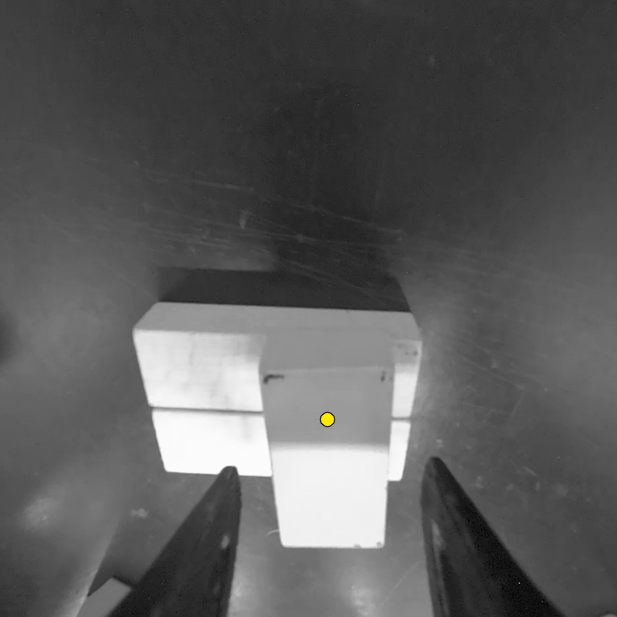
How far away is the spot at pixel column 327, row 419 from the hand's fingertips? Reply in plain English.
2.7 centimeters, roughly.
